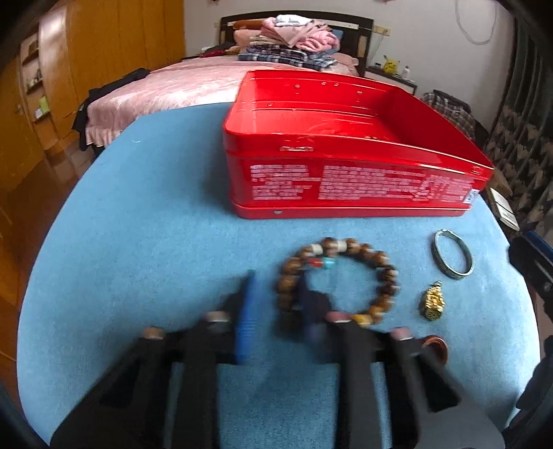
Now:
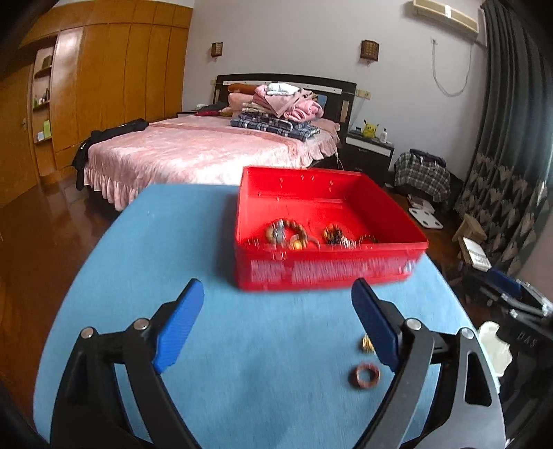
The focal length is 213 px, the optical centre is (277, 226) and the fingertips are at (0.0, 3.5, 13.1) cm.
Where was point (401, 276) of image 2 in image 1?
[460, 208]
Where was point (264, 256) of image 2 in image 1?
[276, 152]
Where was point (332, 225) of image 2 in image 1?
[367, 136]
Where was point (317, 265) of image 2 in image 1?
[360, 173]
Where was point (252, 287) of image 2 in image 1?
[256, 209]
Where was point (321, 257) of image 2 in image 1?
[368, 157]
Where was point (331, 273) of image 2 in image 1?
[381, 189]
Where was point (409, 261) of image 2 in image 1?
[472, 191]
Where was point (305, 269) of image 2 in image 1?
[342, 180]
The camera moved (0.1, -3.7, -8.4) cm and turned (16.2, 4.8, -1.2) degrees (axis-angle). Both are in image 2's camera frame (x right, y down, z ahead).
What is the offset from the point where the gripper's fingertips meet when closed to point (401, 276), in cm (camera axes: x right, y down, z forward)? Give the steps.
Match in image 1: (460, 208)
Lens distortion: too large to triangulate
Estimated depth: about 25.4 cm
Right of the camera: about 17.1 cm
Down from the camera: about 6.8 cm
Offset = (right, down, depth) - fingertips = (17.1, 6.8, 25.4) - (0.0, 3.5, 13.1) = (17.1, 3.3, 12.3) cm
Between the fingers? no
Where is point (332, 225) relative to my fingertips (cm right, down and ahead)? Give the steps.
Match in image 1: (367, 136)
Lens distortion: too large to triangulate
Estimated depth: about 33.9 cm
Right of the camera: about 8.9 cm
Down from the camera: about -0.3 cm
Offset = (right, down, depth) - fingertips = (8.9, -0.3, 33.9) - (0.0, 3.5, 13.1) = (8.9, -3.8, 20.8) cm
Between the fingers? no
